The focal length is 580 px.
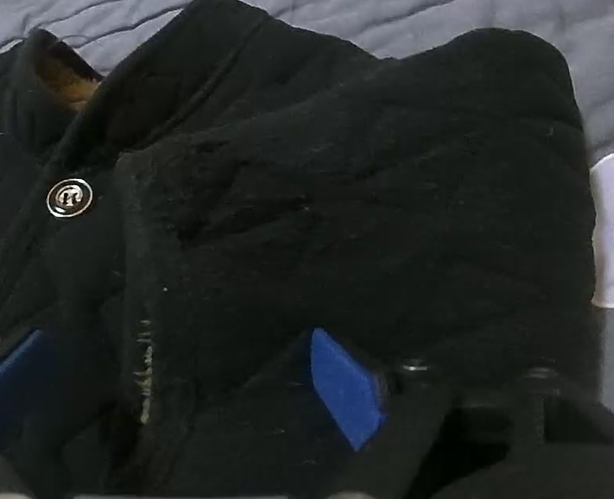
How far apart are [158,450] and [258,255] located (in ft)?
0.172

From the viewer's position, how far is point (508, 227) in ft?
0.423

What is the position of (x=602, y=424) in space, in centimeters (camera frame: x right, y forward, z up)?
(4.6, 7.9, -2.7)

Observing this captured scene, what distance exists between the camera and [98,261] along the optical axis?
191mm

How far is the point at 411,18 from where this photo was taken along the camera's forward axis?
0.884ft

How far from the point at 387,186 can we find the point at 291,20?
0.195 m

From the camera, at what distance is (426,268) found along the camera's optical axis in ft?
0.426

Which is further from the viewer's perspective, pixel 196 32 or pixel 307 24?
pixel 307 24

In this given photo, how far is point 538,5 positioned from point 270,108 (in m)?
0.145

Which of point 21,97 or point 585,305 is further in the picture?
point 21,97

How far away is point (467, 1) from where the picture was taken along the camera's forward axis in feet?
0.869

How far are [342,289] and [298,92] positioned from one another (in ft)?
0.347

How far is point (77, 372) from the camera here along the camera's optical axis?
6.46 inches

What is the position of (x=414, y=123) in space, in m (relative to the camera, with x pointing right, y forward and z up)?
(0.027, 0.142, 0.030)

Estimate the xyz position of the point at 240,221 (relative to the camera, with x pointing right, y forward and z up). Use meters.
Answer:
(-0.017, 0.146, 0.007)

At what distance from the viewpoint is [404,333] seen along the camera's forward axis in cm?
12.8

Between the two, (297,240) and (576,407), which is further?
(297,240)

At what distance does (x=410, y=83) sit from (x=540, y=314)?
67mm

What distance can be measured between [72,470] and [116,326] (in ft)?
0.159

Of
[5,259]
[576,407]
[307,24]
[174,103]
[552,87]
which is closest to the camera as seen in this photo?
[576,407]

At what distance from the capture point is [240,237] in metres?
0.144

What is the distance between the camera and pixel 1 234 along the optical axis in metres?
0.216

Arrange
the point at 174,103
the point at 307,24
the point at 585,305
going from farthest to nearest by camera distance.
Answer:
the point at 307,24, the point at 174,103, the point at 585,305
